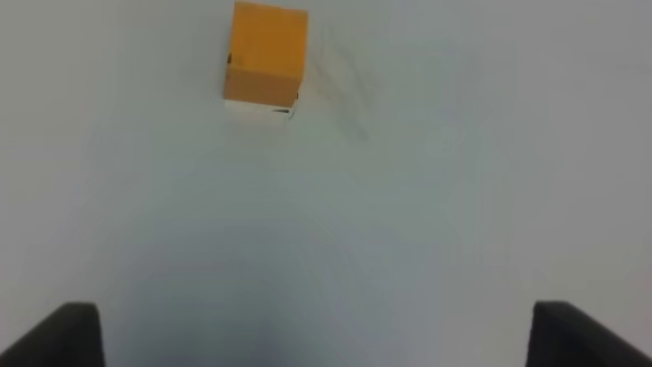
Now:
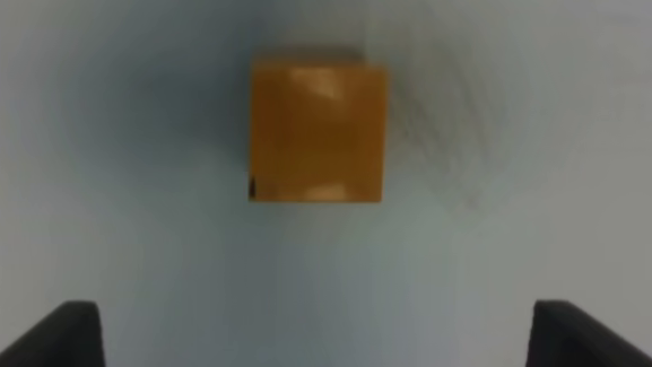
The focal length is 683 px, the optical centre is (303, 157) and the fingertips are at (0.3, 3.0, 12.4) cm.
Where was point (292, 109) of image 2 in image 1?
[255, 23]
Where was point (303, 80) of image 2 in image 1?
[263, 10]
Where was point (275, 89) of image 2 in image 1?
[247, 11]
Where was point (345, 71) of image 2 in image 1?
[286, 9]
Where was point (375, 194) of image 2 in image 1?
[299, 72]
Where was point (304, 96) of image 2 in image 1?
[263, 17]
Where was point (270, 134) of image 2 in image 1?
[241, 33]
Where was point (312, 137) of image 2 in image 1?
[266, 37]
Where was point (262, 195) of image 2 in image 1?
[235, 62]
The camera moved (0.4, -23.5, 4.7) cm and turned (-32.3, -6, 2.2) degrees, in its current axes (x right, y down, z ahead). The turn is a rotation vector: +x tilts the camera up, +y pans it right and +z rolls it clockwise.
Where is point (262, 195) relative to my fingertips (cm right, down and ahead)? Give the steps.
In image 1: (235, 62)
Lens distortion: small
Without the rotation = (235, 62) rotated by (32.3, 6, -2.2) degrees = (286, -416)
Shift in y = -416 - 195 = -611 px
Pixels from centre = -416 - 157 = -573 px
Depth = (focal length * move down - pixels from centre * move ahead) / shift = (683 * (-23.5) - (-573) * 4.7) / (-611) = (-16050.5 - (-2693.1)) / (-611) = -13357.4 / (-611) = 21.9 cm
Right of the camera = (x - centre x) * depth / focal length = (262 - 303) * 21.9 / 683 = -1.3 cm
Down from the camera = (y - centre y) * depth / focal length = (195 - 157) * 21.9 / 683 = 1.2 cm
Offset = (right, down, depth) - fingertips = (-1.3, 1.2, 21.9) - (0.3, 3.0, 12.4) = (-1.6, -1.8, 9.5) cm
Between the fingers? no
